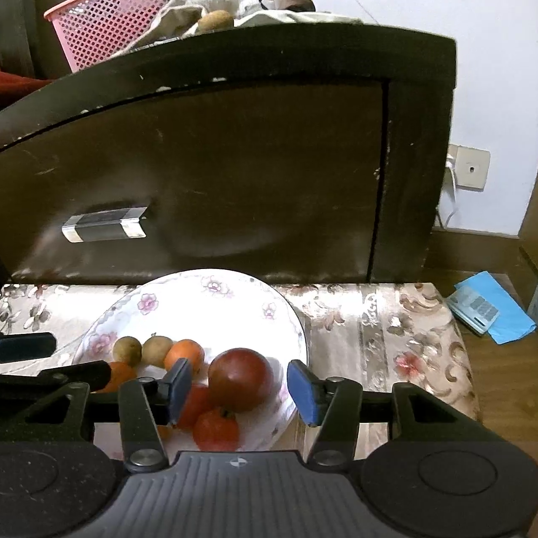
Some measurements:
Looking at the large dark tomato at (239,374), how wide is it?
~4.0 centimeters
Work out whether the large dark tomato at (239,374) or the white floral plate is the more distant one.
the white floral plate
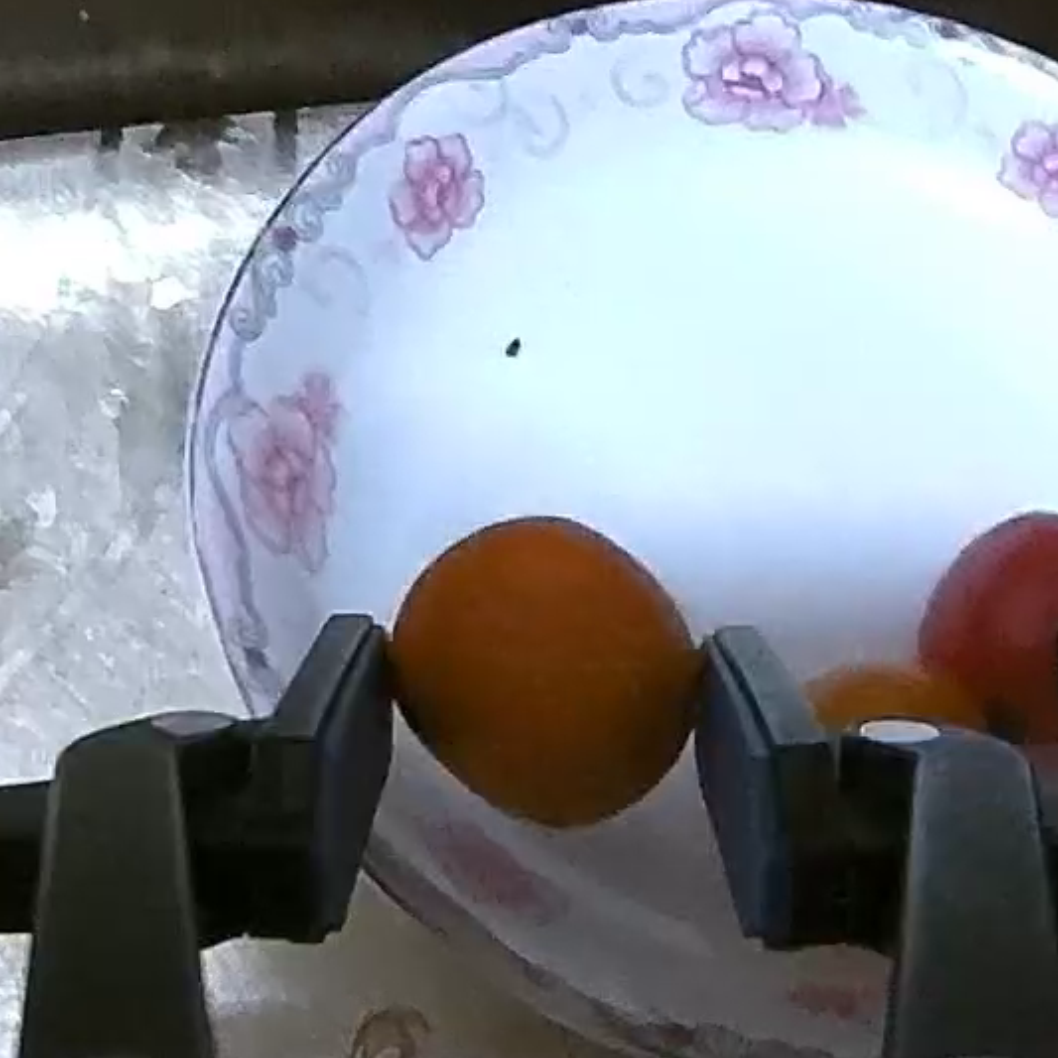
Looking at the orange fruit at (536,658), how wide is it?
~3.1 centimeters
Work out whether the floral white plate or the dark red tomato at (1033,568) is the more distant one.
the floral white plate
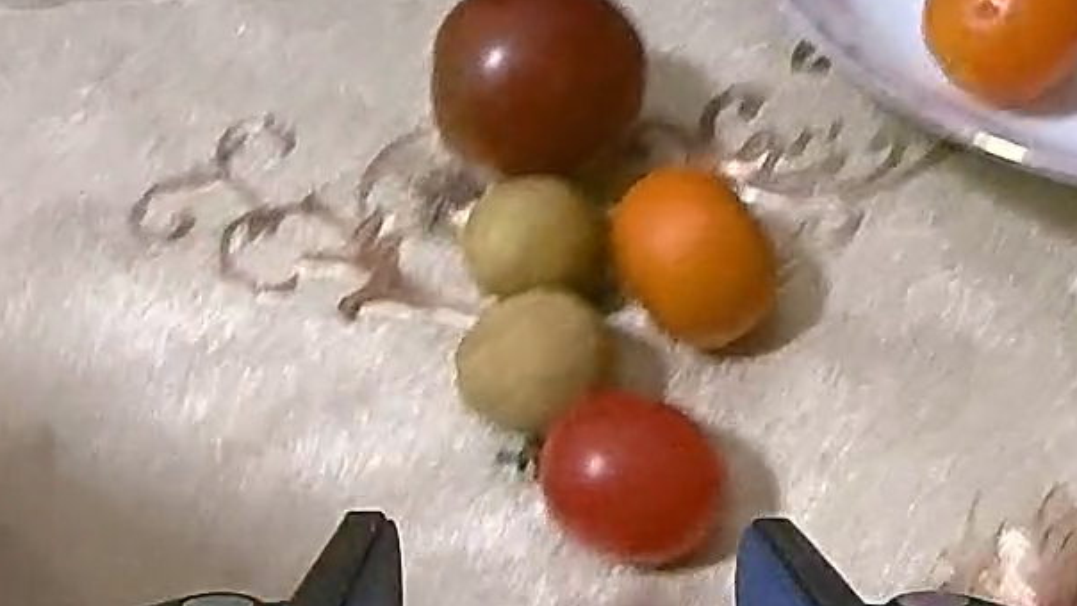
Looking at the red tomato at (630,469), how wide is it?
~2.9 centimeters
